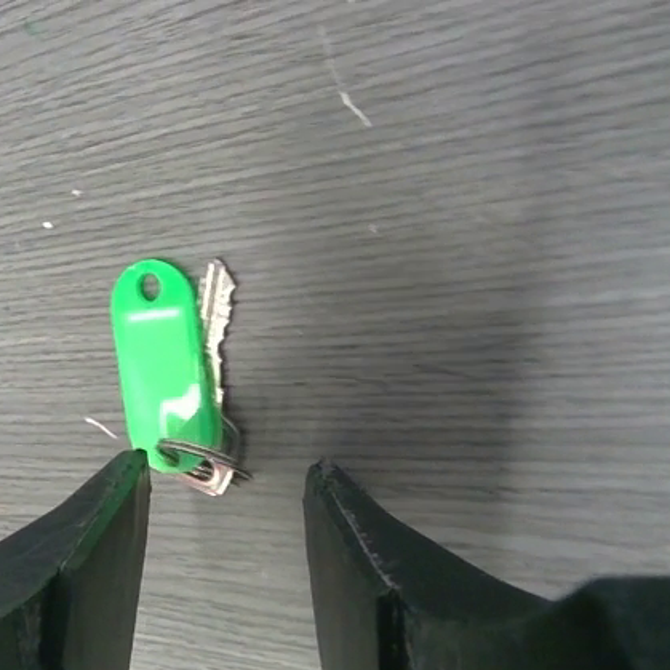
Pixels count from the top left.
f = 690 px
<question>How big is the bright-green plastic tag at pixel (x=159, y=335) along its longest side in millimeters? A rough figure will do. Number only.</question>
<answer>48</answer>
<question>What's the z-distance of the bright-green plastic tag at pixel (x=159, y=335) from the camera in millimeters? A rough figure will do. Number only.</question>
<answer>152</answer>
